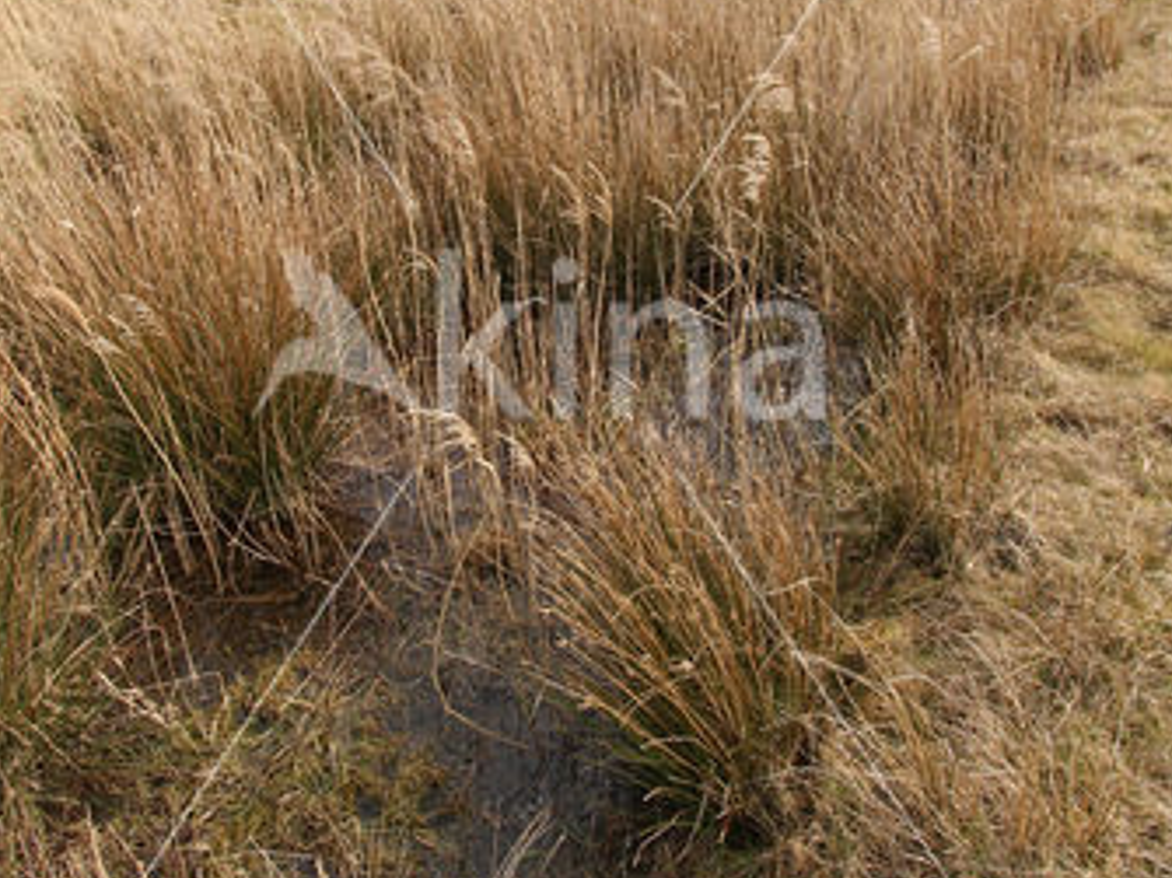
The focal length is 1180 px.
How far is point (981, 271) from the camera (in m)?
2.543
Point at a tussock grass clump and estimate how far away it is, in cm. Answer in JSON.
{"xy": [162, 334], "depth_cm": 201.3}
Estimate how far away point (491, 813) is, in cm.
172.0
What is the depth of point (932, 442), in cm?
204.2
